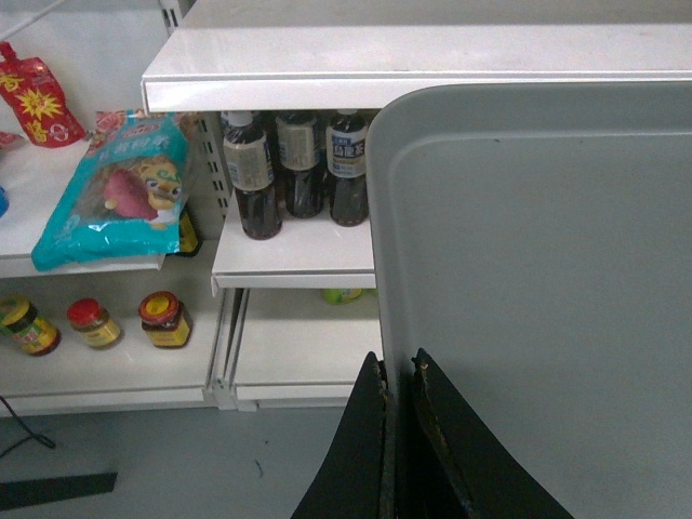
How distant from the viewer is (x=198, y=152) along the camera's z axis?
0.87 meters

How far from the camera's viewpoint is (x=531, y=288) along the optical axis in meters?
0.12

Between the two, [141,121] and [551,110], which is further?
[141,121]

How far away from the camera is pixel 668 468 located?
93 millimetres

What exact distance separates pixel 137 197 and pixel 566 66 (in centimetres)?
57.3

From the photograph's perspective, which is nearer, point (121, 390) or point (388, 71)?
point (388, 71)

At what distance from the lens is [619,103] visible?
15.5cm

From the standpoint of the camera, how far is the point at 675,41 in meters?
0.50

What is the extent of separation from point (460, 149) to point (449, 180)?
1.6cm

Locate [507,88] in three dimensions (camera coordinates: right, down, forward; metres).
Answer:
(0.053, -0.063, 0.150)

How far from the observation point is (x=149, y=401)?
32.08 inches

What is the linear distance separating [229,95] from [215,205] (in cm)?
59.8

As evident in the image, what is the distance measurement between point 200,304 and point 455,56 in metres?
0.71

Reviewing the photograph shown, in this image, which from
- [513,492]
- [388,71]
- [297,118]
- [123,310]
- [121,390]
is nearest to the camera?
[513,492]

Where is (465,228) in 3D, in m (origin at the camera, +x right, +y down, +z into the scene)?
(0.034, -0.013, 0.136)

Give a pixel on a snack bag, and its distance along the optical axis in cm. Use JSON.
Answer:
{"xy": [119, 196], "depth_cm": 62.5}

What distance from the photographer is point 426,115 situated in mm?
151

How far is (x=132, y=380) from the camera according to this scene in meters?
0.82
